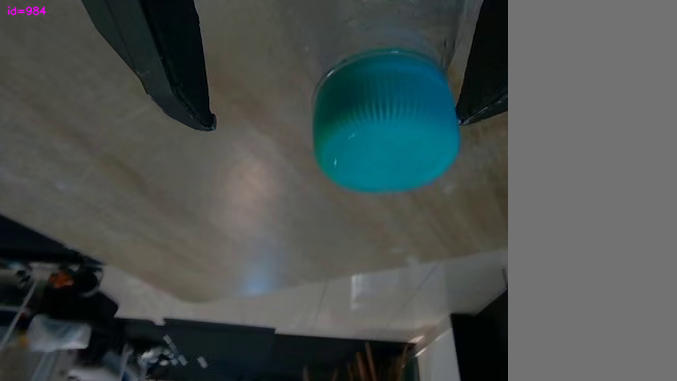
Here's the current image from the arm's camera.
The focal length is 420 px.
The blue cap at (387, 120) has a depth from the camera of 3 inches.
